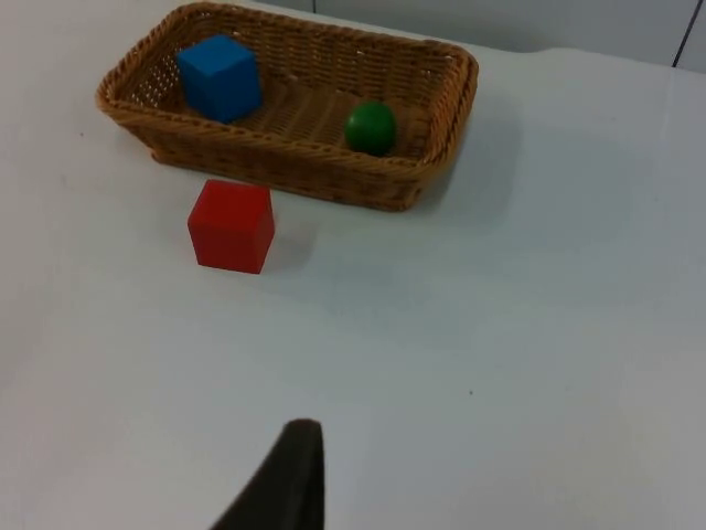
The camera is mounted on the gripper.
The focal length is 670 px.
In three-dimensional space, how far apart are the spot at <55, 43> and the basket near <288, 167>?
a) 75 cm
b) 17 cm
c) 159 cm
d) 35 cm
d) 35 cm
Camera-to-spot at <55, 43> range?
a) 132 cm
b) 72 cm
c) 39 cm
b) 72 cm
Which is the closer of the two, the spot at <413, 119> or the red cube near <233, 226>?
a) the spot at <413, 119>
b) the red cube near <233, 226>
b) the red cube near <233, 226>
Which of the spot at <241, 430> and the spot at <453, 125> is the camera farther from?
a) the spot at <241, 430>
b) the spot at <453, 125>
b) the spot at <453, 125>
